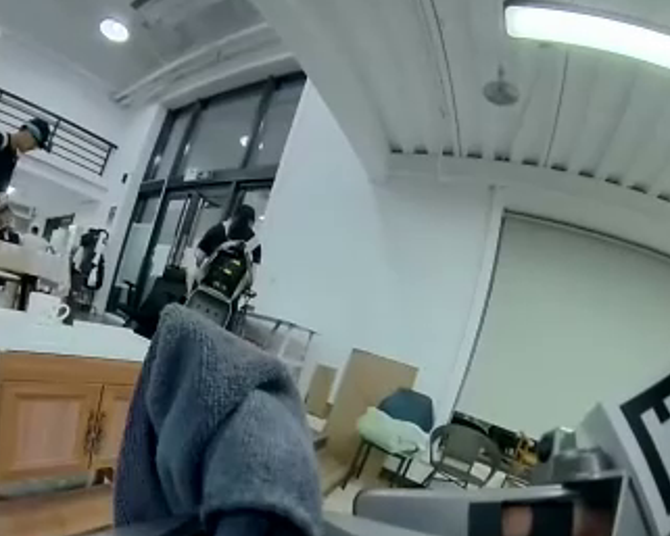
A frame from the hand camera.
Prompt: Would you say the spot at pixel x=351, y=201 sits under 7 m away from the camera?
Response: yes

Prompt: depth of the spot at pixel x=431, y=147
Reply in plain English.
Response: It's 3.06 m away.

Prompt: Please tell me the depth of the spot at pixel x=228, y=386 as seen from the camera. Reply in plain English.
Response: I'd say 0.09 m.

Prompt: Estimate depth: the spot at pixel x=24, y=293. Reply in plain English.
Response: Roughly 1.68 m from the viewpoint.

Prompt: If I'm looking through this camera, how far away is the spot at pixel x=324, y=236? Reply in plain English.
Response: Looks like 3.37 m.

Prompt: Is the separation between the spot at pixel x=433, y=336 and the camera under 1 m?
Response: no

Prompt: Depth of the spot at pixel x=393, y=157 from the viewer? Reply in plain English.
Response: It's 3.31 m away.

